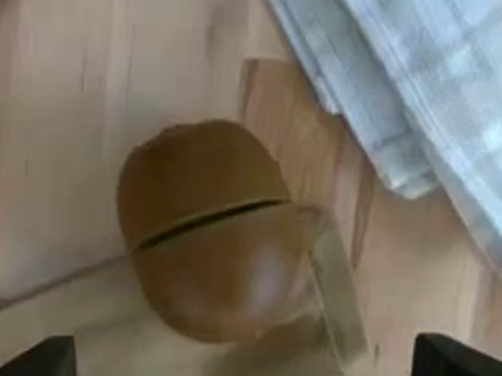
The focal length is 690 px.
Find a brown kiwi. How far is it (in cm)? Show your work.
Location: (214, 256)
Edges: (178, 128), (248, 338)
Apparent span = sqrt((248 - 178)**2 + (338 - 128)**2) = 221 px
Physical span ~ 6.4 cm
Depth = focal length * physical span / apparent span = 690 * 6.4 / 221 = 20.0 cm
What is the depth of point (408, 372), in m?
0.241
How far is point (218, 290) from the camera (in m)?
0.187
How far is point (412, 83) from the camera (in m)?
0.210
